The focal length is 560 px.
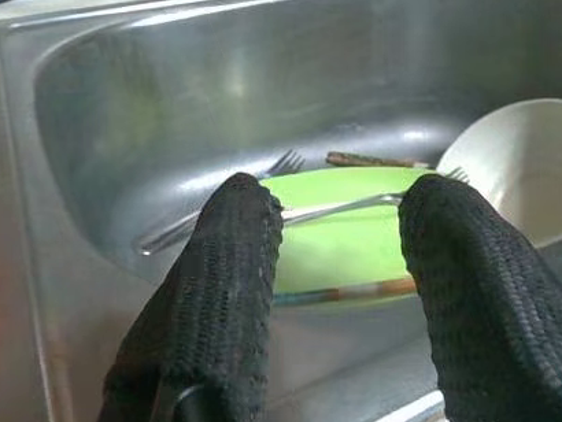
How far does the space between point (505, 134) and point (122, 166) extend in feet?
1.161

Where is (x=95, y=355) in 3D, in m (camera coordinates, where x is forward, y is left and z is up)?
(0.159, 0.052, -0.040)

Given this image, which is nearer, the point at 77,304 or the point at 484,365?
the point at 484,365

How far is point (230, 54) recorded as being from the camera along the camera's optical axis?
1.605ft

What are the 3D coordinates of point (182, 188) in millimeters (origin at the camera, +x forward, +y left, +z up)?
(504, 88, 20)

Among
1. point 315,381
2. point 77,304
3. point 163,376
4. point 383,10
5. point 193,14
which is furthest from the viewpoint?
point 383,10

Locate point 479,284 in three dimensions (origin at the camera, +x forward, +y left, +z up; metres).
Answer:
(0.070, -0.025, -0.009)

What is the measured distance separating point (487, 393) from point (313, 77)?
19.60 inches

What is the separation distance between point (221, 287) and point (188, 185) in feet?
1.460

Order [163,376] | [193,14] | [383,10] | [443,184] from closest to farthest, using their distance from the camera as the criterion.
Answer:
[163,376], [443,184], [193,14], [383,10]

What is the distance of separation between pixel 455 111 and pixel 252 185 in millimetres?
539

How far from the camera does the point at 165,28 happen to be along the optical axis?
0.449 m

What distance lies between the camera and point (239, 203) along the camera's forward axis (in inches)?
3.57

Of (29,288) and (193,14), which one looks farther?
(193,14)

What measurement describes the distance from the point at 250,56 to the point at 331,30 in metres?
0.087

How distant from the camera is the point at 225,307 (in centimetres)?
6.8

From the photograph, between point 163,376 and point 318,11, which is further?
point 318,11

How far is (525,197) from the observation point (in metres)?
0.512

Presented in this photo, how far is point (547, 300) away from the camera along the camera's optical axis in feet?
0.214

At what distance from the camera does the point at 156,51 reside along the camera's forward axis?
17.79 inches

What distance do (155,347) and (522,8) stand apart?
0.563 metres

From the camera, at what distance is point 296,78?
0.532 meters

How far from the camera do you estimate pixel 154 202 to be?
485mm
